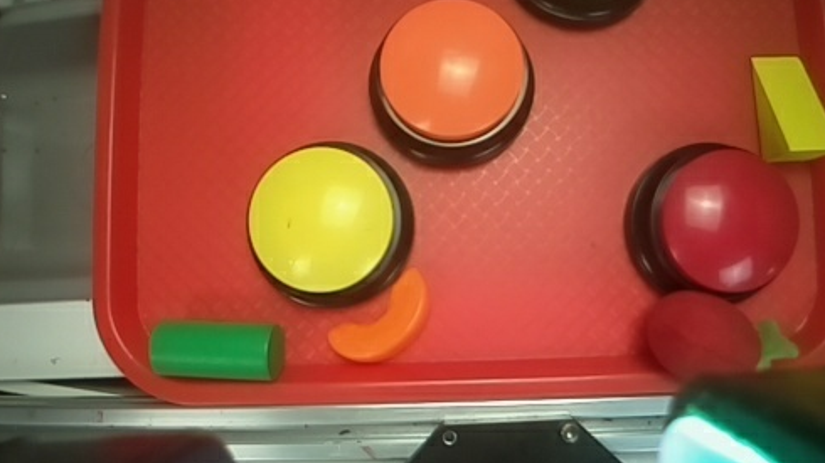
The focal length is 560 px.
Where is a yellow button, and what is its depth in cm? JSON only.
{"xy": [324, 219], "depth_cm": 25.2}
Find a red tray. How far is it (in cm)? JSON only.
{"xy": [657, 39], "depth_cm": 30.1}
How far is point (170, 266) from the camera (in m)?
0.289
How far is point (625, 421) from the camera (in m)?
0.281
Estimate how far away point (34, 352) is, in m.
0.286
